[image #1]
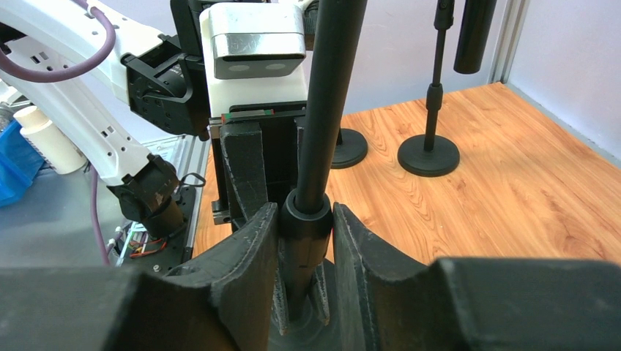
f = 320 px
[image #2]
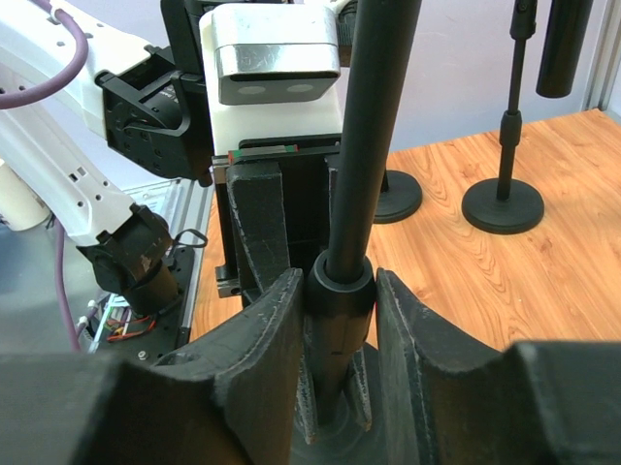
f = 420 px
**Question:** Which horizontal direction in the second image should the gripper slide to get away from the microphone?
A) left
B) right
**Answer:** A

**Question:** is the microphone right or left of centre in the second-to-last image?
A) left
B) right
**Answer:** B

